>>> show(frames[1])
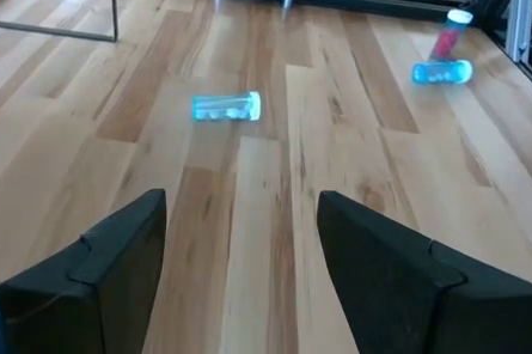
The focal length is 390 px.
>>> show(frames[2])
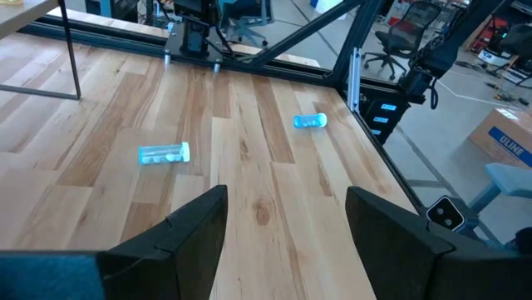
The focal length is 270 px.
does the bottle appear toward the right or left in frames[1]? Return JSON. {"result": "right"}
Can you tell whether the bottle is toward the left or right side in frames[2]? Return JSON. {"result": "left"}
